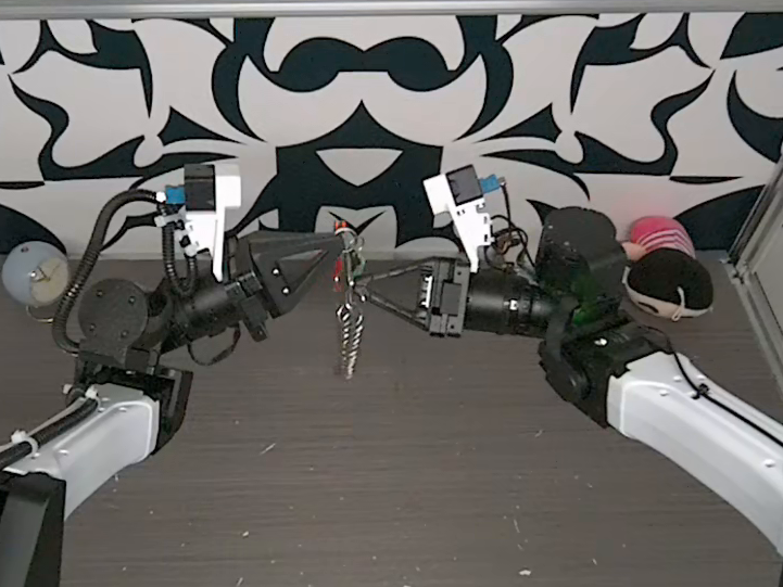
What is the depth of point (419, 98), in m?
1.09
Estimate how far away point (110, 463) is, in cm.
63.4
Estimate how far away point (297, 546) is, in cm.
95.0
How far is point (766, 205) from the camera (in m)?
1.20
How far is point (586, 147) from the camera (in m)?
1.15
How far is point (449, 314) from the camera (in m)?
0.69
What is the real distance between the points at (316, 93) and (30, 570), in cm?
76.7
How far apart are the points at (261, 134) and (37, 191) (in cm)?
33.8
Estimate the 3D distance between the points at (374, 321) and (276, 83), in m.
0.48
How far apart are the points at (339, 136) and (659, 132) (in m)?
0.44
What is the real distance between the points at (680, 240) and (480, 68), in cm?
39.4
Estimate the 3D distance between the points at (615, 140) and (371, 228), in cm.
36.5
